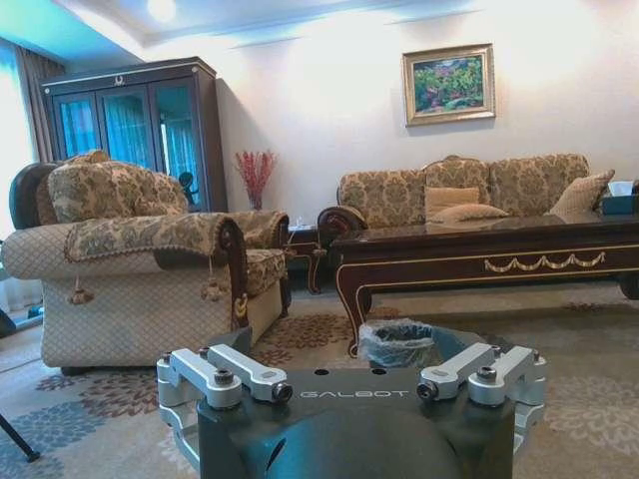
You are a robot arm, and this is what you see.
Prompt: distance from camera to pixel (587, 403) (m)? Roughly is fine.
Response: 1.20 m.

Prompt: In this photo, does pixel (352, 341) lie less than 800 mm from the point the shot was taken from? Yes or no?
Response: No.

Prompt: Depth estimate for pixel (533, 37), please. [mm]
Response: 3506 mm.

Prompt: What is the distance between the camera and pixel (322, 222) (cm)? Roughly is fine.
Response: 296 cm.

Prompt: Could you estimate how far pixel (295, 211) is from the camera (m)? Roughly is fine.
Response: 3.89 m.

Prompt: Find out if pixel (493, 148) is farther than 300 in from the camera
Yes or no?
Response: No.

